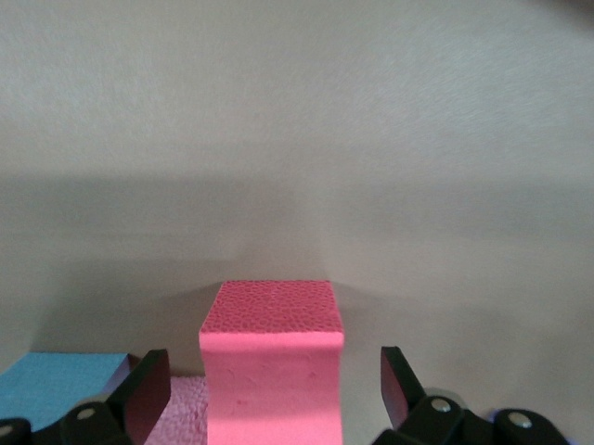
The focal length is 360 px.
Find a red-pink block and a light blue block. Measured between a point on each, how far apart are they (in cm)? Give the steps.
Red-pink block: pixel (271, 334), depth ≈ 14.3 cm
Light blue block: pixel (44, 384), depth ≈ 18.7 cm
Gap in the image plane ≈ 12.9 cm
Depth gap = 18.7 - 14.3 = 4.4 cm
Straight-line distance = √(gap in the image plane² + depth gap²) = √(12.9² + 4.4²) = 13.6 cm
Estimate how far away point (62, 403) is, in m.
0.175
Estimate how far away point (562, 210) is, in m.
0.198
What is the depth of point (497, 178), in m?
0.194
